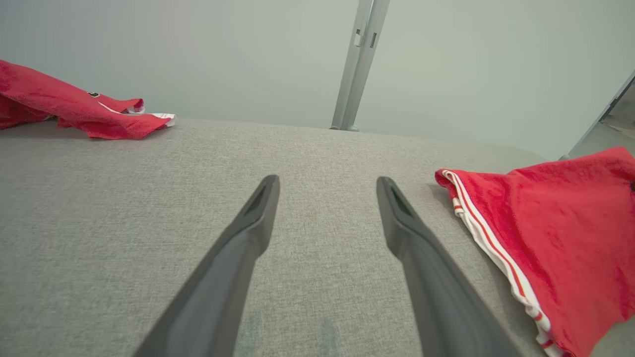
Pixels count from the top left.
### Are the camera and point (168, 84) more than 1000mm apart?
nope

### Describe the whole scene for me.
Two grey gripper fingers reach in from the bottom over a mostly bare, grey textured surface. A red cloth item with white trim lies at the right edge, and another red cloth with some white on it lies at the upper left. Behind the surface are pale, plain panels with a metallic vertical strip between them.

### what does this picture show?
A gripper's view of a grey textured surface with red cloth items with white trim at the left and right, in front of pale panels.

### What's the z-distance of the plain pale grey wall near (223, 49) from the camera? Measure in millimeters. Tell me briefly.
Approximately 561mm.

